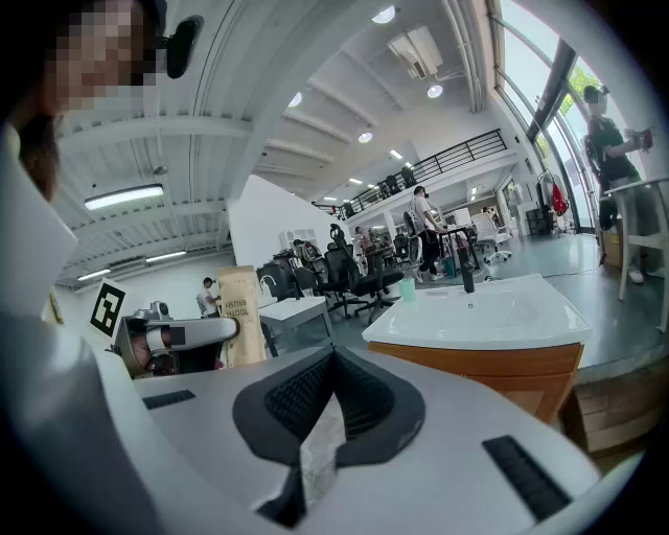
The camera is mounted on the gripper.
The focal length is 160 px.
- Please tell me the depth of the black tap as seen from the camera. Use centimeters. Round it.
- 48 cm
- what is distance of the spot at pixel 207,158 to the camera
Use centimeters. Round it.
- 147 cm
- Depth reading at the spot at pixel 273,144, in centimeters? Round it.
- 459 cm
